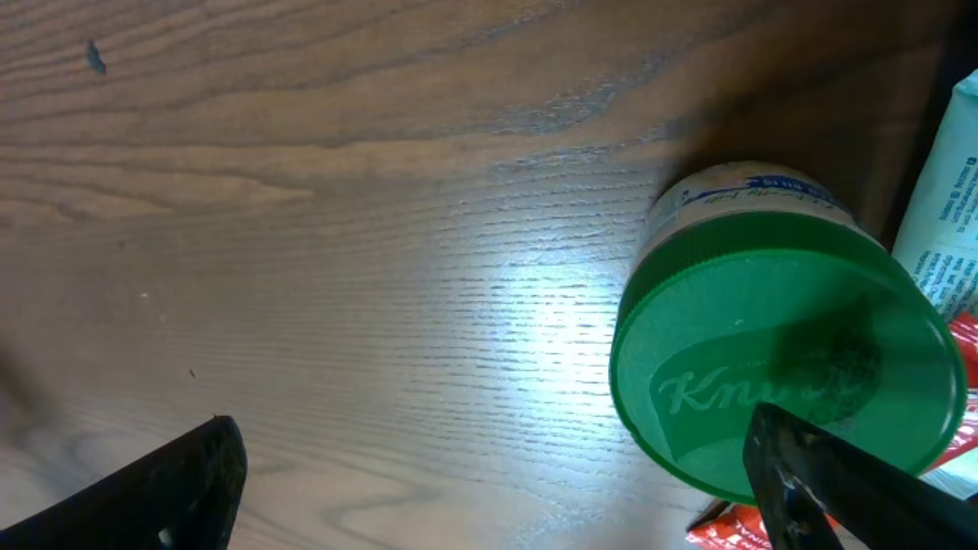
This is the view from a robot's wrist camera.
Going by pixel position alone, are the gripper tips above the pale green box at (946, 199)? No.
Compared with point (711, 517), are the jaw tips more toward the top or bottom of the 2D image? The jaw tips are closer to the top edge than point (711, 517).
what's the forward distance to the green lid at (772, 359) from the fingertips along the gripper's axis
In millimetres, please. 15 mm forward.
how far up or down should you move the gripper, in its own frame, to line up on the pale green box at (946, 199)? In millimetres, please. Shift 34 mm up.
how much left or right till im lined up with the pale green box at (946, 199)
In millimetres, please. Just about 124 mm right.
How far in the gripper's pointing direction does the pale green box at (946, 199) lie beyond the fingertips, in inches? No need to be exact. 2 in more.
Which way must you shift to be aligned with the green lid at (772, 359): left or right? Right, that's it.
